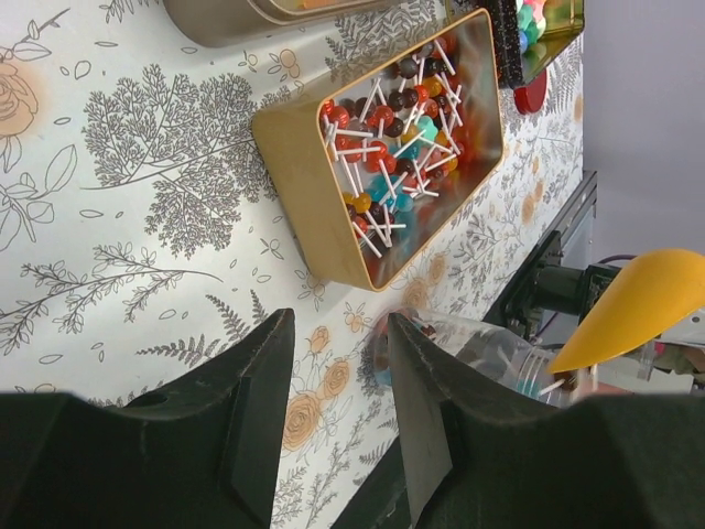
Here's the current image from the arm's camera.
Looking at the spot at (x=264, y=503) and the spot at (x=183, y=400), the one further back is the spot at (x=264, y=503).
Compared with the spot at (x=344, y=33), the spot at (x=682, y=32) is farther from the lens by 304 millimetres.
In camera coordinates, the spot at (x=191, y=165) has a depth of 210 millimetres.
Looking through the camera, the spot at (x=24, y=109) is about 158 millimetres away.
The spot at (x=599, y=97) is at a depth of 672 millimetres.
The vector from the spot at (x=344, y=33) to the spot at (x=682, y=32) has a length of 571 millimetres.
